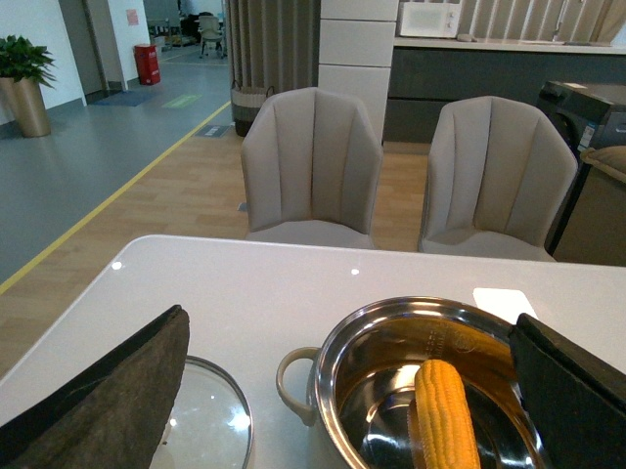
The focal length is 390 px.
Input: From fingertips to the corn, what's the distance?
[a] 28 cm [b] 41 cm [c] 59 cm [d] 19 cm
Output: a
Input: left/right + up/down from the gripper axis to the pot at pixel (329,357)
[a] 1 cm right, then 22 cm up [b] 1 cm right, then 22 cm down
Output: b
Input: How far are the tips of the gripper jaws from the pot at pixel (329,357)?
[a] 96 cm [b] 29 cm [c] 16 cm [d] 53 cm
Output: b
